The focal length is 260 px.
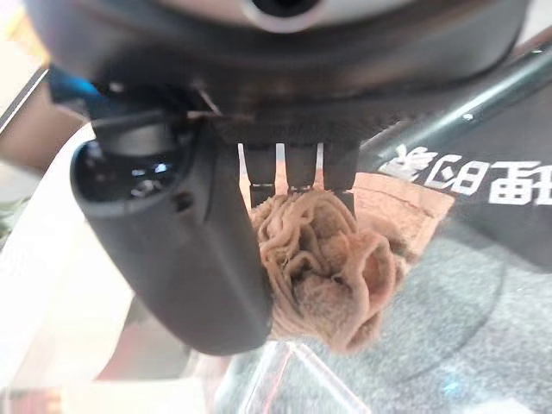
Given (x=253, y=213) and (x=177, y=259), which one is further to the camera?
(x=253, y=213)

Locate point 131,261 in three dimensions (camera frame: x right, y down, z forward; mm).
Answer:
(-35, 11, 63)

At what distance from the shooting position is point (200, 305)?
0.247 ft

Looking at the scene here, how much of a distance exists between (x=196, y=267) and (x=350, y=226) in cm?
6.3

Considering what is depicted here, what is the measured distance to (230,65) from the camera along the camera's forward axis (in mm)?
46

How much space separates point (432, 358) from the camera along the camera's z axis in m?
0.377

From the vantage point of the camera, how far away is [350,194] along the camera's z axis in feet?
0.392

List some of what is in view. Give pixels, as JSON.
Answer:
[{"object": "cloth", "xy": [323, 260]}]

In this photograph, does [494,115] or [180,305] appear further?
[494,115]

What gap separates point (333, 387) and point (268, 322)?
41.4 centimetres

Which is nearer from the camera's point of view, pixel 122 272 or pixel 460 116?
pixel 122 272

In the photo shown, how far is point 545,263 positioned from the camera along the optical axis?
0.353 metres

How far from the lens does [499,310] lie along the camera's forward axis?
35.9cm

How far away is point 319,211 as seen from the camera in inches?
4.12

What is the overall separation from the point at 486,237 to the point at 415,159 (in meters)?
0.363

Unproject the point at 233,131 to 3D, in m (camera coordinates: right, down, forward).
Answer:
(-0.011, -0.022, 0.064)

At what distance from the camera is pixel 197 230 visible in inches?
2.45

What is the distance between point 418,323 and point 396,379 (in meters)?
0.089
